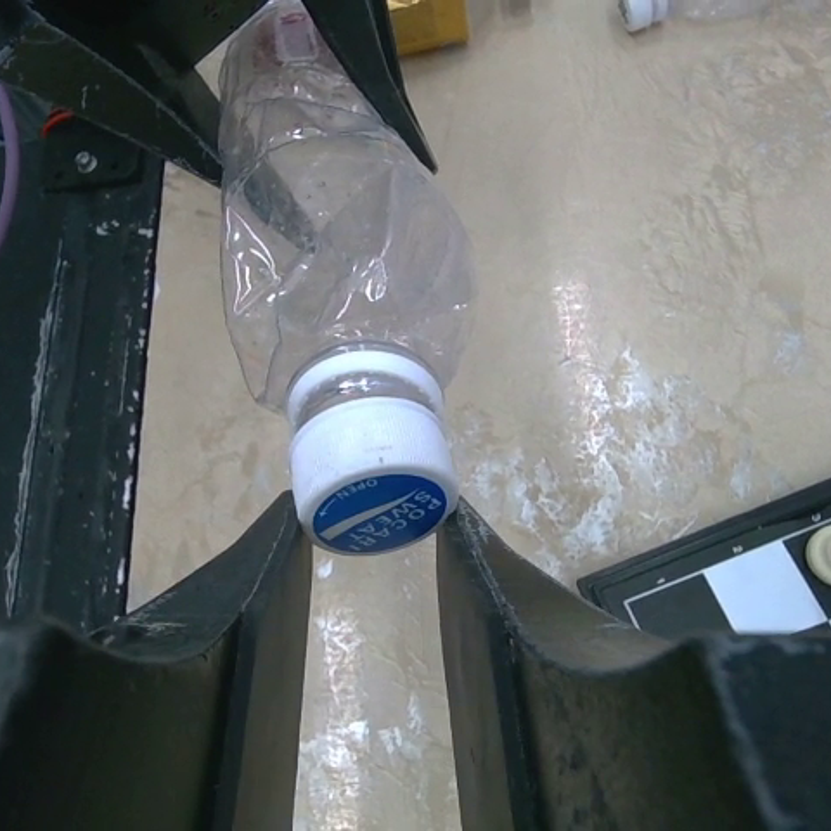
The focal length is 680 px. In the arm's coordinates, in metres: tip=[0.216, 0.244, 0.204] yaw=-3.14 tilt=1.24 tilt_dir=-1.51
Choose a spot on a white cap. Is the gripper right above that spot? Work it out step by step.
White cap: at (374, 480)
Spot straight below the gripper: (376, 507)
Gap right in the picture ≈ 0.006 m
Gap up in the picture ≈ -0.004 m
Picture right, in the arm's axes = (cos(yaw), sin(yaw)) = (cos(-3.14), sin(-3.14)) = (-1.000, -0.002)
Picture up, in the arm's axes = (-sin(yaw), cos(yaw)) = (0.002, -1.000)
Move = gap right * picture right + gap up * picture up = 0.006 * (-1.000, -0.002) + (-0.004) * (0.002, -1.000) = (-0.006, 0.004) m
Target = tip + move = (0.216, 0.244) + (-0.006, 0.004) = (0.210, 0.248) m
Distance to move = sqrt((-0.006)^2 + 0.004^2) = 0.007 m
Lined up (within 0.02 m)? 0.007 < 0.02, so yes
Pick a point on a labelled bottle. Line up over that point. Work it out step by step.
Labelled bottle: at (347, 258)
Spot straight below the gripper: (376, 507)
Gap right in the picture ≈ -0.002 m
Gap up in the picture ≈ 0.048 m
Picture right, in the arm's axes = (cos(yaw), sin(yaw)) = (cos(-3.14), sin(-3.14)) = (-1.000, -0.002)
Picture up, in the arm's axes = (-sin(yaw), cos(yaw)) = (0.002, -1.000)
Move = gap right * picture right + gap up * picture up = -0.002 * (-1.000, -0.002) + 0.048 * (0.002, -1.000) = (0.002, -0.048) m
Target = tip + move = (0.216, 0.244) + (0.002, -0.048) = (0.218, 0.196) m
Distance to move = sqrt(0.002^2 + (-0.048)^2) = 0.048 m
Already lined up (within 0.02 m)? 0.048 >= 0.02, so no
